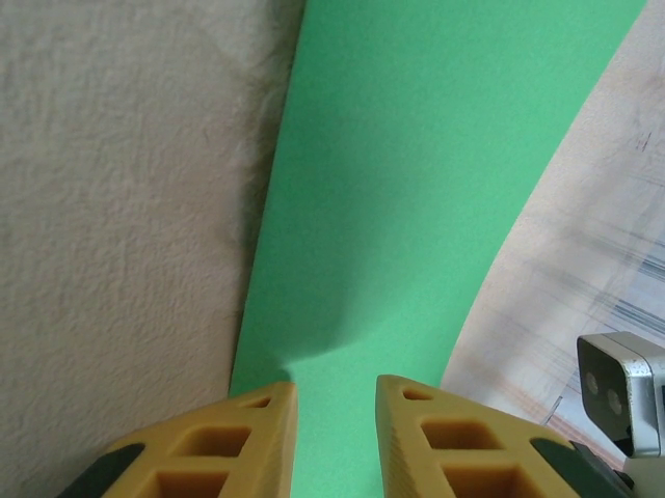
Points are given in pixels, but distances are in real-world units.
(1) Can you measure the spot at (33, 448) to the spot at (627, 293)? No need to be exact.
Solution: 691 mm.
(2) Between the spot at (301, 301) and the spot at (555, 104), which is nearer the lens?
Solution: The spot at (301, 301).
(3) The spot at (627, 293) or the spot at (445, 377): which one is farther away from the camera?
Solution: The spot at (627, 293).
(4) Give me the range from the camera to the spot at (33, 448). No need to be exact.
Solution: 56 mm.
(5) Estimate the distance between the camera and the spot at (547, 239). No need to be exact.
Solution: 178 mm.
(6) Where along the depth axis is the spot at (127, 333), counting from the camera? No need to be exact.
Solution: 58 mm.
